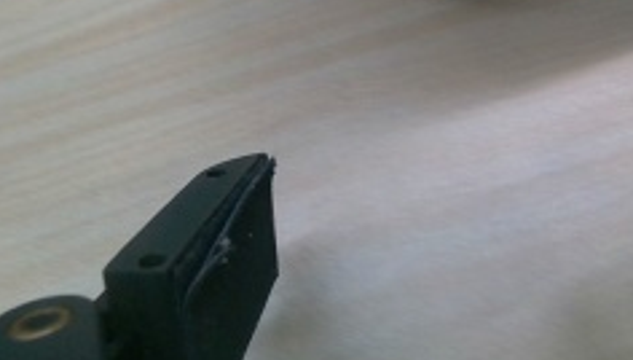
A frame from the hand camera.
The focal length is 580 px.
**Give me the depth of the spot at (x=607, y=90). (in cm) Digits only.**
13.0

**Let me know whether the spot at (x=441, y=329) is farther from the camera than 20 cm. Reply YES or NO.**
NO

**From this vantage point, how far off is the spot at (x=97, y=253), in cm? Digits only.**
12.9

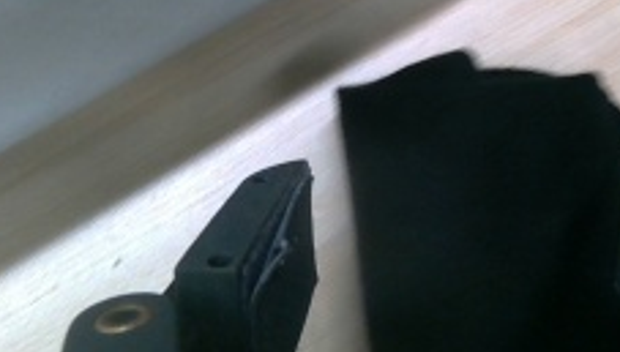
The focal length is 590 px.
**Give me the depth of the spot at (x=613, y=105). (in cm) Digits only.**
16.3

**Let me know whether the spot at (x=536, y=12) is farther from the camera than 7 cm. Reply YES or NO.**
YES

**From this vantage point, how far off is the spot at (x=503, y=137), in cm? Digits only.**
15.9

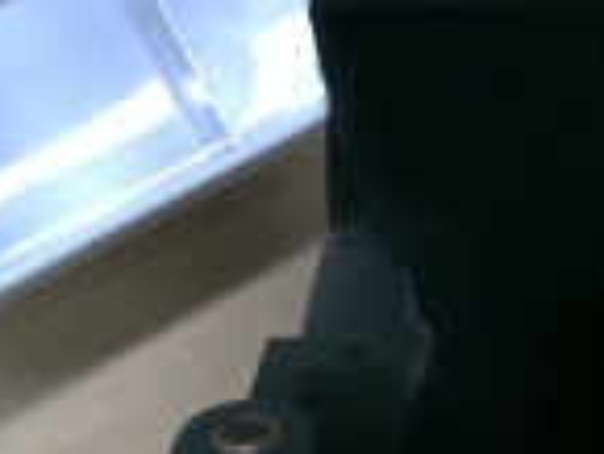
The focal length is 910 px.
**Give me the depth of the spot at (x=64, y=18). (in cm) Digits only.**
22.6

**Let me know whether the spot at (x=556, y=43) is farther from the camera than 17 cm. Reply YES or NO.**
NO

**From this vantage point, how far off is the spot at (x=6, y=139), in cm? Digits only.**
22.2

